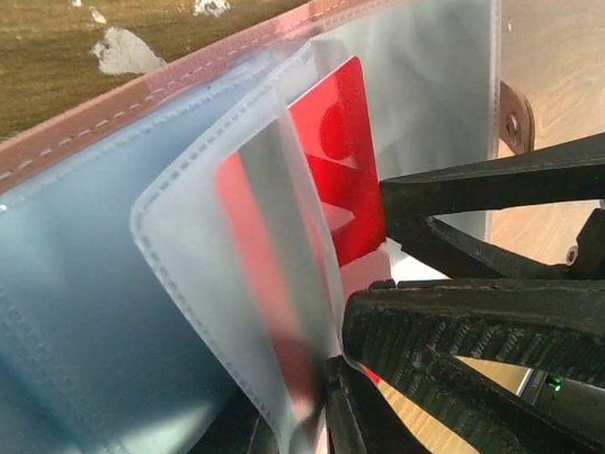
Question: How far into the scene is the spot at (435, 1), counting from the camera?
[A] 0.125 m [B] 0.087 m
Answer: A

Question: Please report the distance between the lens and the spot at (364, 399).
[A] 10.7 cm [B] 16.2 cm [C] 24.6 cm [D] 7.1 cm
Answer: D

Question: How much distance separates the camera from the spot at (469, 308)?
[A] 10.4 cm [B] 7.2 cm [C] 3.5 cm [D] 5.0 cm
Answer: B

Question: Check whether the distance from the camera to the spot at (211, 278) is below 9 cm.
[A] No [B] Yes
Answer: B

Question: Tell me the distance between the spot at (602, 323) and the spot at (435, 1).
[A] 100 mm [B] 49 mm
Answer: A

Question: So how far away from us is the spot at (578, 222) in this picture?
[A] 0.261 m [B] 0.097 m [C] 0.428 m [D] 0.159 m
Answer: C

